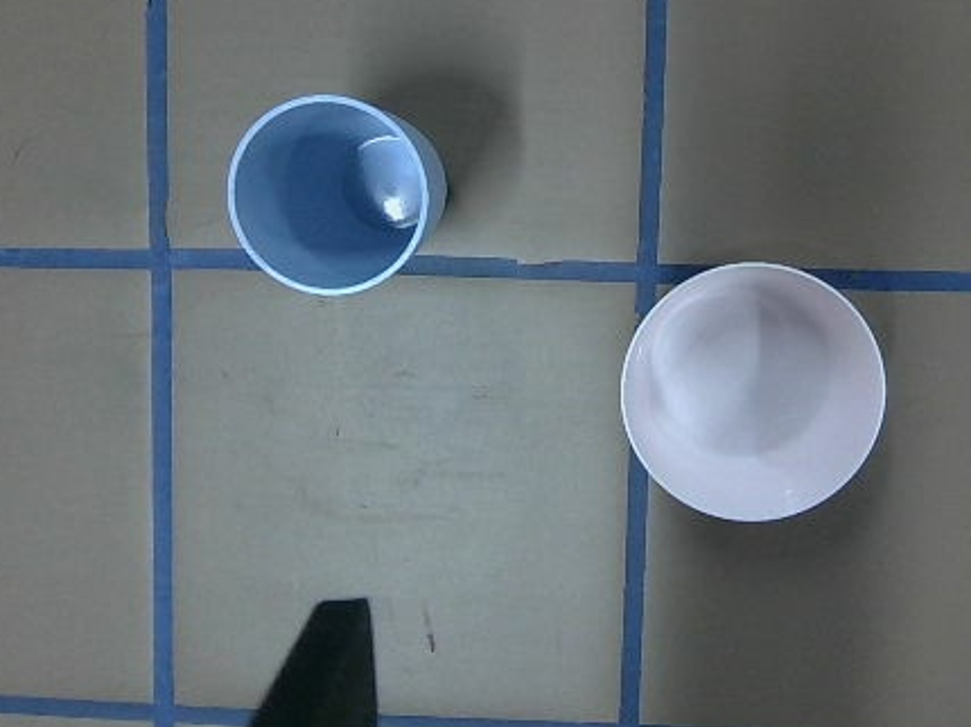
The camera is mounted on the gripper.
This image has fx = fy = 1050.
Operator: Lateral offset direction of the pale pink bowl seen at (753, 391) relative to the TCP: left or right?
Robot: Right!
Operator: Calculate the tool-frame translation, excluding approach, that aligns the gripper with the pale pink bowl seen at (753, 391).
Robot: It's 5.8 centimeters right and 5.7 centimeters down.
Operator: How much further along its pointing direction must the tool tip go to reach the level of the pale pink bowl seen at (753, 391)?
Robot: Around 35.2 centimeters forward.
